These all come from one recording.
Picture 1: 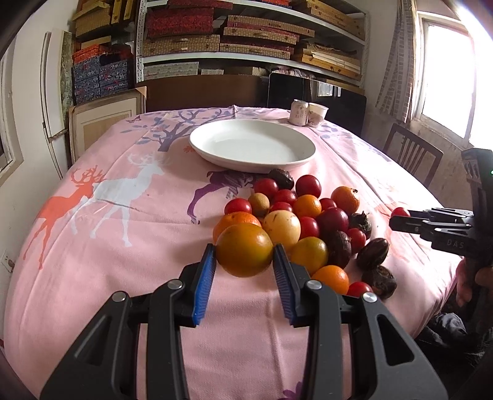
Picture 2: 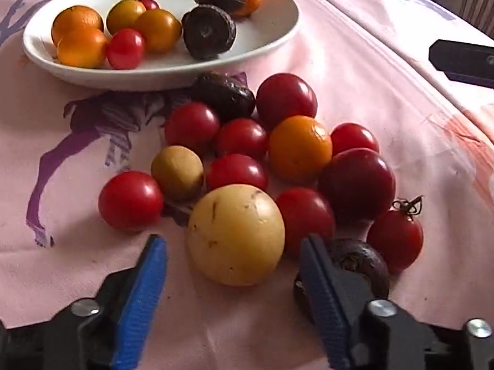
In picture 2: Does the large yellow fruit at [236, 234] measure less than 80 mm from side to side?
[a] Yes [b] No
a
